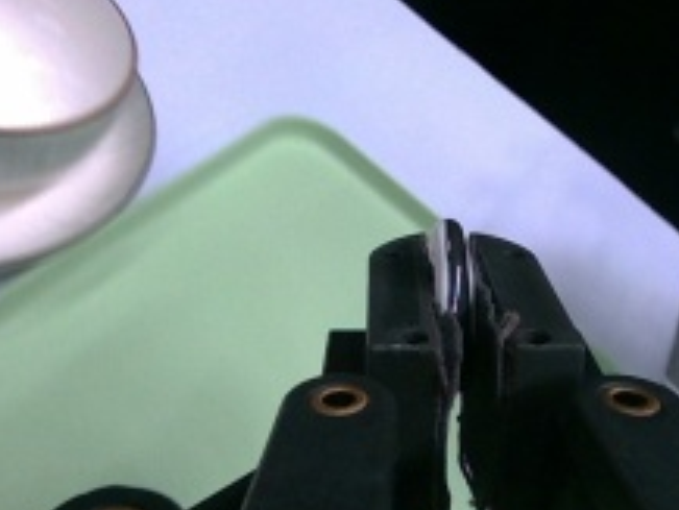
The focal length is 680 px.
Say the depth of the point at x=295, y=258.
Answer:
~34.6 centimeters
depth check: the point at x=295, y=161 vs the point at x=549, y=129, which is farther
Answer:
the point at x=549, y=129
How far does the camera sit from the point at x=355, y=61?
Answer:
~47.6 centimeters
Could you tell me how far apart the point at x=298, y=323 and the point at x=549, y=129 really are?
Answer:
~31.4 centimeters
How far do you reckon the point at x=555, y=276 is from the point at x=449, y=351?
Answer:
~36.2 centimeters
